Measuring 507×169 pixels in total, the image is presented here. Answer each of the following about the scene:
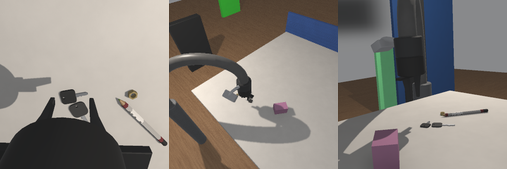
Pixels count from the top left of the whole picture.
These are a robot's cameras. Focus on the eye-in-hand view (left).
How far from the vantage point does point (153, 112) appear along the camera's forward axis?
260 millimetres

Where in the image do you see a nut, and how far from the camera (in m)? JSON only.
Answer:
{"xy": [133, 96], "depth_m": 0.238}

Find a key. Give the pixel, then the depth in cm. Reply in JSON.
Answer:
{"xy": [70, 96], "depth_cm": 23.2}

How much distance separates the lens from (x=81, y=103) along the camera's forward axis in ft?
0.787

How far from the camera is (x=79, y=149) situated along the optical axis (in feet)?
0.214

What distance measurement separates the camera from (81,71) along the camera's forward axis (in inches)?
8.51

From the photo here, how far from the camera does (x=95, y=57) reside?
20.6 cm

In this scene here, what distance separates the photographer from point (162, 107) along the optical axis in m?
0.257

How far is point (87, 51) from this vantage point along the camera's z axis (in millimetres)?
202

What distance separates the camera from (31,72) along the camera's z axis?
0.696ft

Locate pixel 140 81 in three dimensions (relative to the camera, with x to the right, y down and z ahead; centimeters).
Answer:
(8.6, -0.5, 23.0)

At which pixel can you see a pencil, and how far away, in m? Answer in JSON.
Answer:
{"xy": [142, 122], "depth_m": 0.258}
